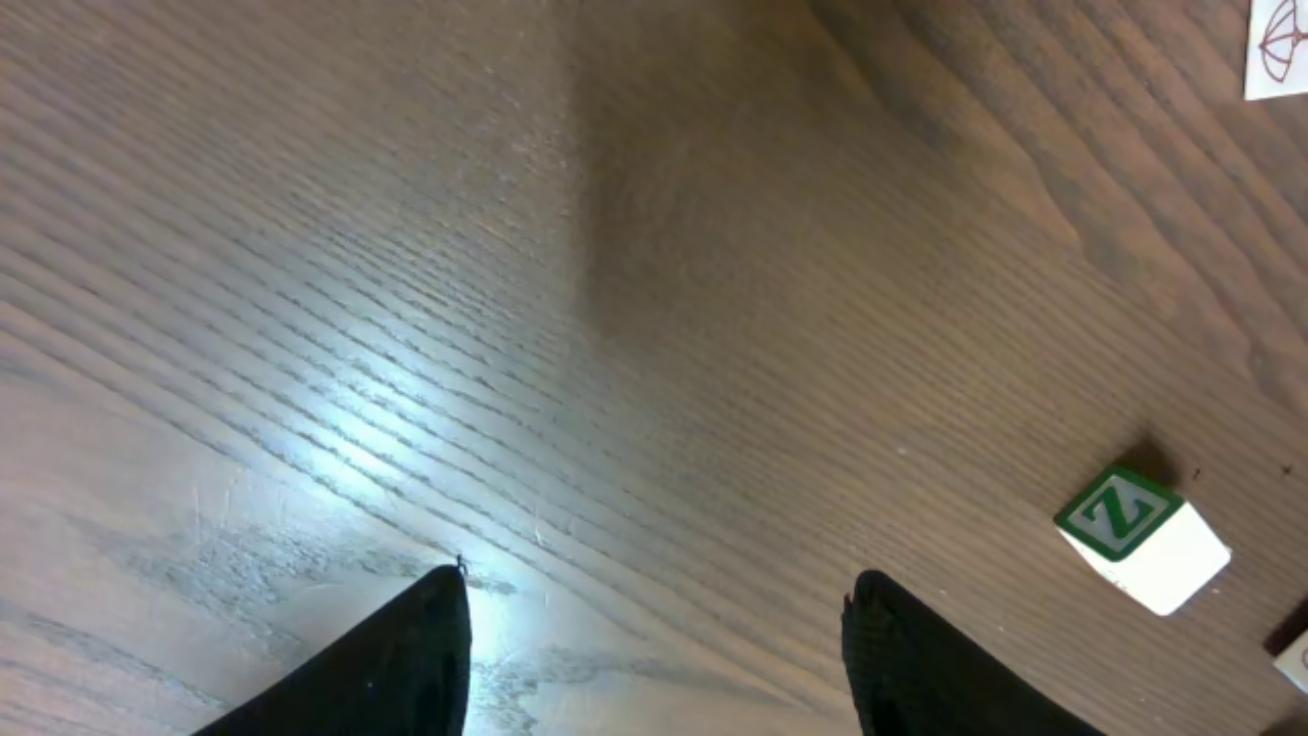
<question>To grasp the green-edged block @ (x=1125, y=508), what opening width is needed?</question>
<answer>3.0 cm.</answer>
